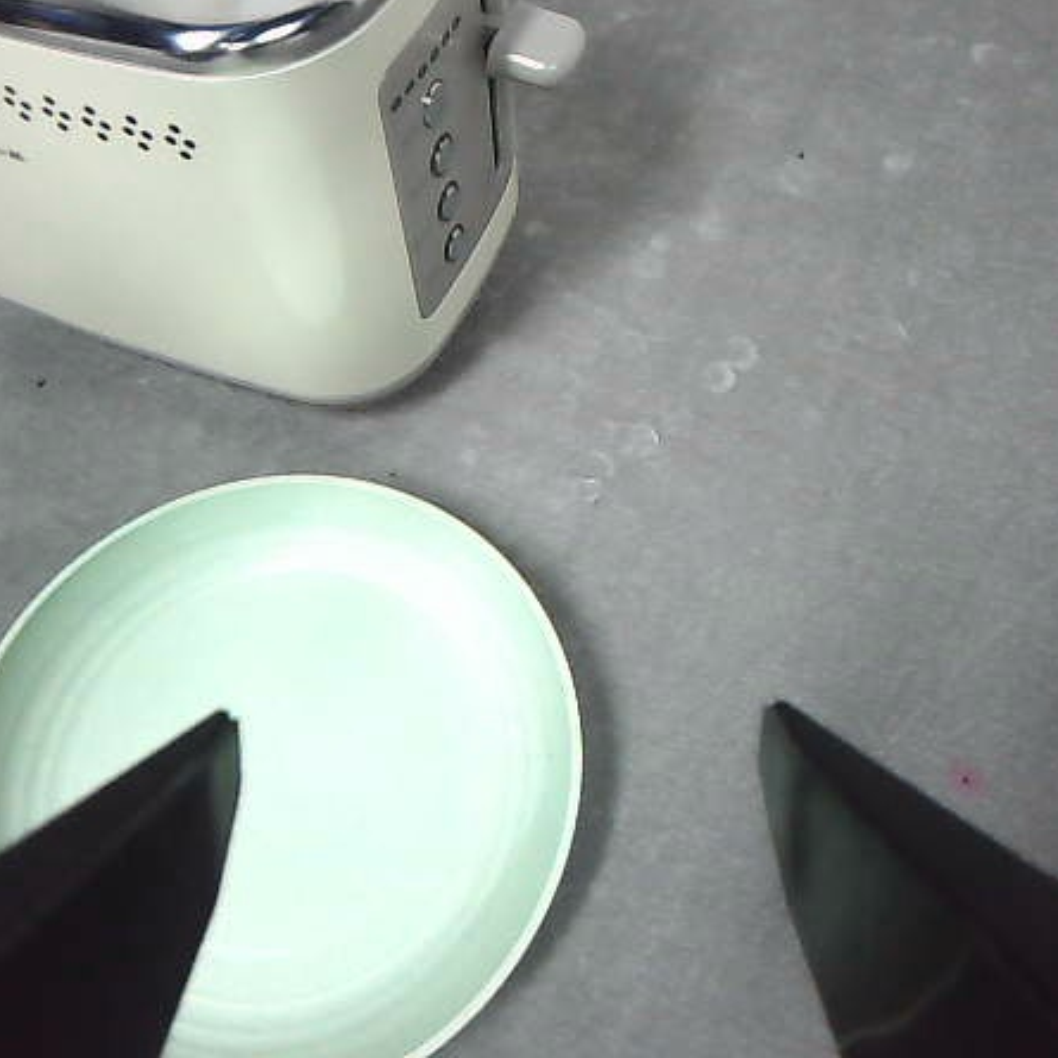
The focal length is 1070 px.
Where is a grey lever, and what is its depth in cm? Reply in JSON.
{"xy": [540, 41], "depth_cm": 34.7}
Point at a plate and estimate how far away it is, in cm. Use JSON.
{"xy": [267, 726], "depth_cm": 36.6}
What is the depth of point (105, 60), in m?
0.28
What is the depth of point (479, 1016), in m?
0.32
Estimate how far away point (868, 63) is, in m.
0.51
